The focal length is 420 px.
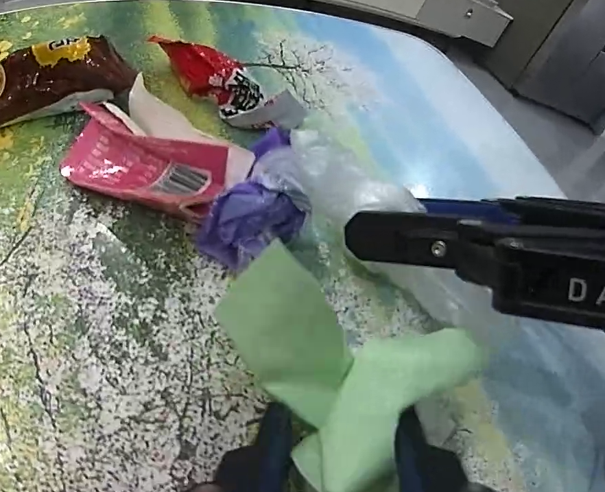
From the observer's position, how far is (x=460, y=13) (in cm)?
183.8

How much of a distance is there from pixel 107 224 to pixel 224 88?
0.315 feet

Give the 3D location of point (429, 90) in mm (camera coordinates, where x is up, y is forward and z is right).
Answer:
(136, 333, 104)

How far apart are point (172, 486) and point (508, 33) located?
8.418 feet

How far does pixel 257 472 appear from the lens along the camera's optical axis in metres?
0.082

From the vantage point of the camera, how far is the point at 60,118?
0.187 meters

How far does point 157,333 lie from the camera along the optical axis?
0.135 meters

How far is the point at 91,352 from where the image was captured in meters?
0.123

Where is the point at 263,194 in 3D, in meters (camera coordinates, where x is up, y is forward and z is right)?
(0.018, 0.147, -0.014)

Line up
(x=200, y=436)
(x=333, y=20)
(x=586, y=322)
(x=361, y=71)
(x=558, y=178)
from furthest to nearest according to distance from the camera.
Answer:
1. (x=558, y=178)
2. (x=333, y=20)
3. (x=361, y=71)
4. (x=200, y=436)
5. (x=586, y=322)

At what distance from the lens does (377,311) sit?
0.551 ft

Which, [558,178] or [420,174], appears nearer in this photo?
[420,174]

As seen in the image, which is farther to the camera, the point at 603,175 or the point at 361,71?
the point at 603,175

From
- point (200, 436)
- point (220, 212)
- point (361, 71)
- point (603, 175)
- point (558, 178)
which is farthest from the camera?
point (603, 175)

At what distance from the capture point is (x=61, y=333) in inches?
4.86

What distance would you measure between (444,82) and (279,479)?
0.370m

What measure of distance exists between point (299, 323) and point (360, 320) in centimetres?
5.1

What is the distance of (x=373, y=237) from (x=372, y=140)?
11.7cm

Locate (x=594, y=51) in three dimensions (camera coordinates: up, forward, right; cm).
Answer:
(120.0, 180.6, 160.9)

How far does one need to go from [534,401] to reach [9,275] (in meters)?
0.226

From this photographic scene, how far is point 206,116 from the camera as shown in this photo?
0.711 feet

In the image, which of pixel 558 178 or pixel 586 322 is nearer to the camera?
pixel 586 322

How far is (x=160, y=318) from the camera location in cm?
13.9
